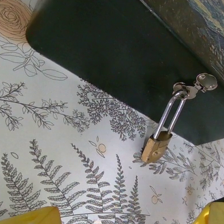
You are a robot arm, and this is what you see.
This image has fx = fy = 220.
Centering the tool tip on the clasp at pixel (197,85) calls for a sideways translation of 5.2 cm right.
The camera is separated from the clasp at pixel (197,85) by 17.9 cm.
